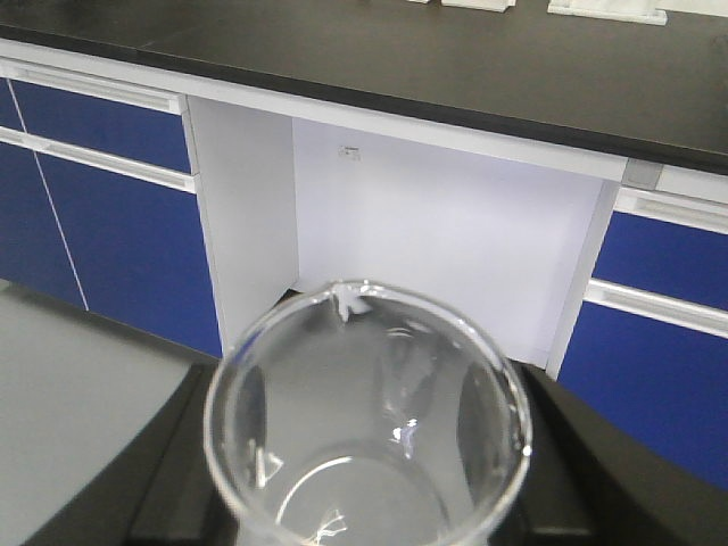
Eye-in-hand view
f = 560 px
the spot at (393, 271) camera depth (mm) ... 1389
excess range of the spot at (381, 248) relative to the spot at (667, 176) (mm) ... 699
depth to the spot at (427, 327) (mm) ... 113
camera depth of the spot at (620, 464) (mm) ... 79
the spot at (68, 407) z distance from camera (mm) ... 1267
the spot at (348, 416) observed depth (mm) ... 126
